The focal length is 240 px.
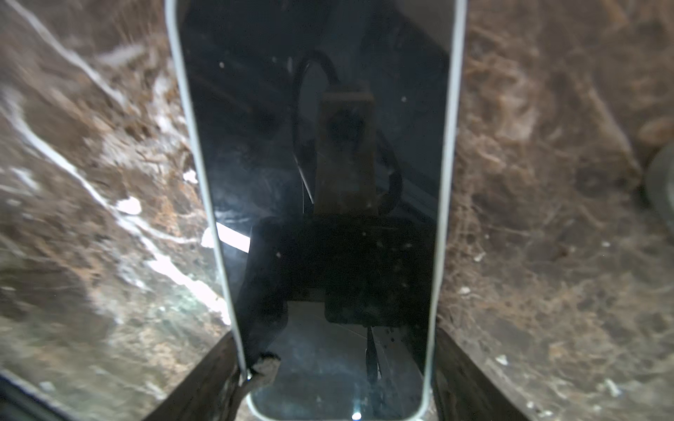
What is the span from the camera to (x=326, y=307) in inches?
3.18

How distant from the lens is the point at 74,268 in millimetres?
120

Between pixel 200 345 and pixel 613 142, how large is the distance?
0.588 feet

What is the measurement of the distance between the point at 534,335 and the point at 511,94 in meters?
0.082

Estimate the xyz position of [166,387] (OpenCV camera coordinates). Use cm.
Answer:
(-9.9, 9.7, 13.5)

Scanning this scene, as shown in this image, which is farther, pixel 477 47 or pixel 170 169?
pixel 170 169

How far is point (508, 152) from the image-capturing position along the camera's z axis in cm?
7.3

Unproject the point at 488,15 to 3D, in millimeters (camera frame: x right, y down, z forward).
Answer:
(42, -50, 65)

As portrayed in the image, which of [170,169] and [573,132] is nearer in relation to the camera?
[573,132]

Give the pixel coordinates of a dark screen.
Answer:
(321,145)

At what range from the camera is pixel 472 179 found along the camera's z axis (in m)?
0.077

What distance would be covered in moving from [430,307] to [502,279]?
29 mm

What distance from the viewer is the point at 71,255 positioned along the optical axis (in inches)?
4.65

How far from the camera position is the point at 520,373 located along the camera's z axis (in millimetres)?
94

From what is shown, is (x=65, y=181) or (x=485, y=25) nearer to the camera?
(x=485, y=25)

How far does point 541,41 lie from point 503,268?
6.6 cm

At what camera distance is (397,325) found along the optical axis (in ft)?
0.270

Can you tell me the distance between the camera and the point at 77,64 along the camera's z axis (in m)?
0.088
